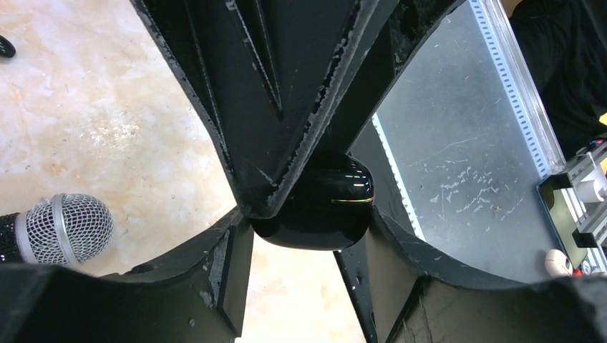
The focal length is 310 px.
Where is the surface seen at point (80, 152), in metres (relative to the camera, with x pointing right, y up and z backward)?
(-0.185, 0.015, -0.249)

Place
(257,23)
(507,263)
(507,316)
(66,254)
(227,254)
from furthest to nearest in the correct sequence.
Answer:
1. (507,263)
2. (66,254)
3. (227,254)
4. (257,23)
5. (507,316)

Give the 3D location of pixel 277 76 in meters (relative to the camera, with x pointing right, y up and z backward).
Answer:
(-0.007, 0.022, -0.072)

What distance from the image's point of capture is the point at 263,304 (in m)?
0.292

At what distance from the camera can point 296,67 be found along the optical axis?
6.9cm

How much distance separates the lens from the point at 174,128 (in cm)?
28.8

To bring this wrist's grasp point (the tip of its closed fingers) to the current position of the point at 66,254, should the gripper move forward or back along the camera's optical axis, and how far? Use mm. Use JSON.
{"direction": "forward", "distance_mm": 46}

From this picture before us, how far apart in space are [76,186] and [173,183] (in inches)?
2.83

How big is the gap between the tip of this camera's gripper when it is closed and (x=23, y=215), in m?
0.189

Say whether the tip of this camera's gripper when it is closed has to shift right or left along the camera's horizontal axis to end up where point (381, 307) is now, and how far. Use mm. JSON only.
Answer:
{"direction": "right", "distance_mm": 25}

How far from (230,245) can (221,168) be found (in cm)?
21.1

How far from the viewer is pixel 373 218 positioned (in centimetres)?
12.3

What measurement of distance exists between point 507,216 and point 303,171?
505mm

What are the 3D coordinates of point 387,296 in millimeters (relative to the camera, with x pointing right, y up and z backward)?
(25, -40, -98)

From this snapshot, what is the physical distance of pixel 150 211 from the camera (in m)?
0.264

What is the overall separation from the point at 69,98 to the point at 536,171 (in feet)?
2.336

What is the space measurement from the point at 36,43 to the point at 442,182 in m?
0.472

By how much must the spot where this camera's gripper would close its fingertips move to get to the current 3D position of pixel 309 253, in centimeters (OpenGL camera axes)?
(0.1, -6.7, -17.7)

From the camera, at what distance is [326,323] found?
0.318 m

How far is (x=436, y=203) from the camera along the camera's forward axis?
1.403ft

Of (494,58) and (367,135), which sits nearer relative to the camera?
(367,135)

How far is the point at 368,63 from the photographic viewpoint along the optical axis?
121mm

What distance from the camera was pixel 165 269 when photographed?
7.1cm

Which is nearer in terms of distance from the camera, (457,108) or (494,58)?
(457,108)

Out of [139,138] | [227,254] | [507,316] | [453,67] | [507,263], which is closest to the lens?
[507,316]

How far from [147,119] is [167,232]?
10.3 cm

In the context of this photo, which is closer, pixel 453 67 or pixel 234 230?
pixel 234 230
